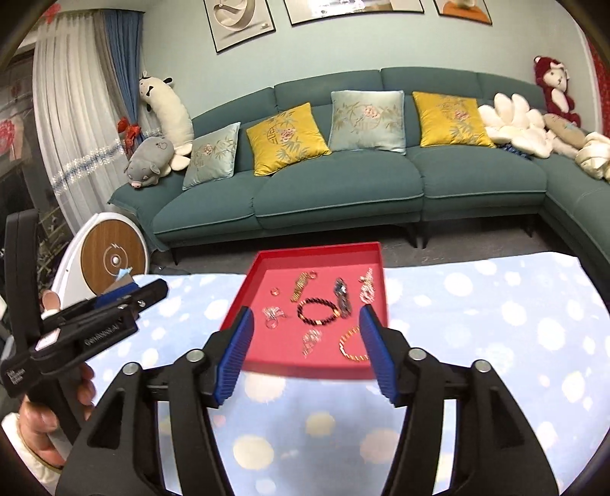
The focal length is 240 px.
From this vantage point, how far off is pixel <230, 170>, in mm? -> Maybe 1265 mm.
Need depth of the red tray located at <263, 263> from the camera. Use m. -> 0.477 m, roughly.
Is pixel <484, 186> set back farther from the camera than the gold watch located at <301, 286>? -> Yes
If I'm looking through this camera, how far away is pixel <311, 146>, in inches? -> I'd estimate 45.4 in.
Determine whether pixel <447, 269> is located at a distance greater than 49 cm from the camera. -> No
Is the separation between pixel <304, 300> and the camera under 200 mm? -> No
